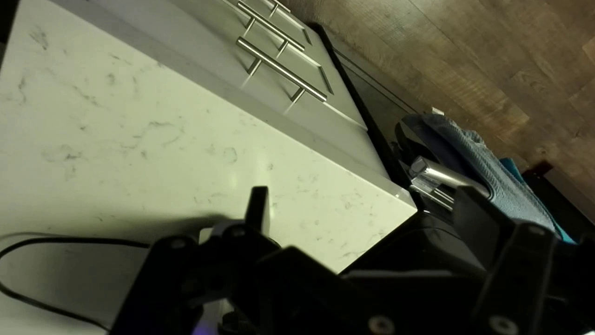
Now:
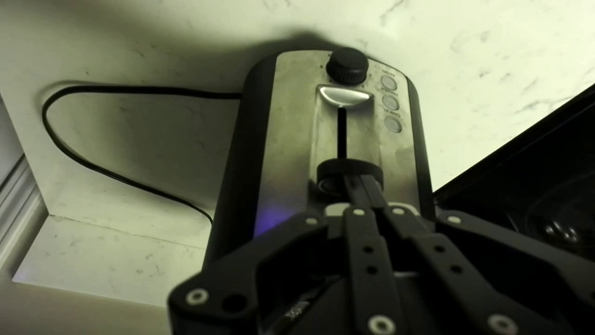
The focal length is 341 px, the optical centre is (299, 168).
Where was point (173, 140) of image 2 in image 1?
[103, 273]
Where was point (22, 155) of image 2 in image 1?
out of view
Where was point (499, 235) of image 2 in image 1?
on the gripper
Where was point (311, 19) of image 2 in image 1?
[222, 209]
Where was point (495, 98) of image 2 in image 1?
[327, 250]
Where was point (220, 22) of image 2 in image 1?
[164, 207]
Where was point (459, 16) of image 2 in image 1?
[302, 213]
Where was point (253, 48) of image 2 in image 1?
[183, 220]
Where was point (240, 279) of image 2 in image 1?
on the gripper
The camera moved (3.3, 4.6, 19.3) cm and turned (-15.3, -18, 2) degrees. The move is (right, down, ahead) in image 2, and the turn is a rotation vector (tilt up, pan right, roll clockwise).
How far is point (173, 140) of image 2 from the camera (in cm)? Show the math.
In image 1: (103, 273)
Lens distortion: small
Without the rotation = (103, 273) rotated by (15.3, 18, -2) degrees = (234, 176)
Parallax in x = 234 - 173 = 61 px
Pixels from centre = 234 - 299 = -65 px
Depth = (focal length * move right - pixels from centre * move ahead) / parallax = (341 * 3.3 - (-65) * 19.3) / 61 = (1125.3 - (-1254.5)) / 61 = 2379.8 / 61 = 39.0 cm
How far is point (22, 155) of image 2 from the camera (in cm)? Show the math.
In image 1: out of view, so can't triangulate
Depth ~ 62.6 cm
